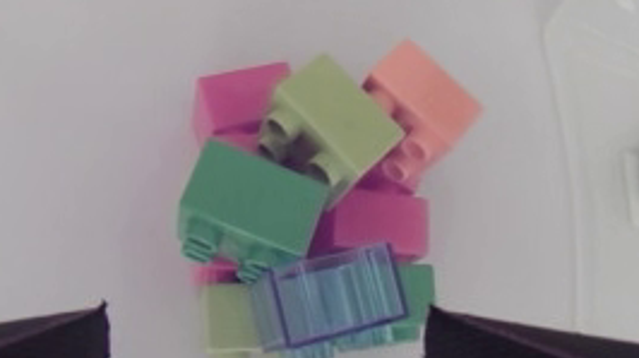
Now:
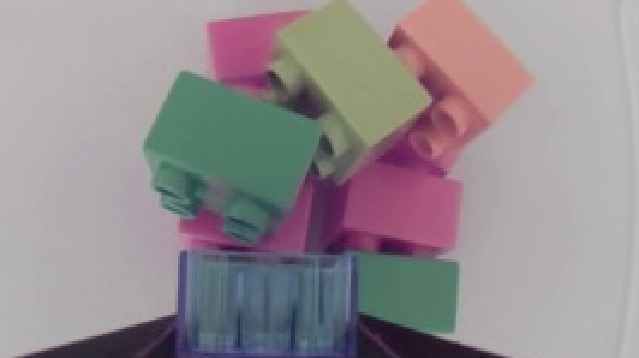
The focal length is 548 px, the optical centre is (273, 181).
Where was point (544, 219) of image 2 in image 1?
[495, 223]
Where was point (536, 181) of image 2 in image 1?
[485, 190]
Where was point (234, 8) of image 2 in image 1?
[210, 58]
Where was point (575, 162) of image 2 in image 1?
[517, 170]
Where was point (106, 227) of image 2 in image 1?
[120, 266]
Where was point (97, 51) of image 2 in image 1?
[90, 107]
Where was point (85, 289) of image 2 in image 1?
hidden
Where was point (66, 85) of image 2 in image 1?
[65, 140]
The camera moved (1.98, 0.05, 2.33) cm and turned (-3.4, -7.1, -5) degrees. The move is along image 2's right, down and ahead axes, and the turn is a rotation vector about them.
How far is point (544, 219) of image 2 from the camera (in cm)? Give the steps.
Same point in image 1: (495, 223)
Lens distortion: too large to triangulate
Depth: about 17.6 cm
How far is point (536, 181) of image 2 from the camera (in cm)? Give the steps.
Same point in image 1: (485, 190)
Lens distortion: too large to triangulate
Depth: about 17.9 cm
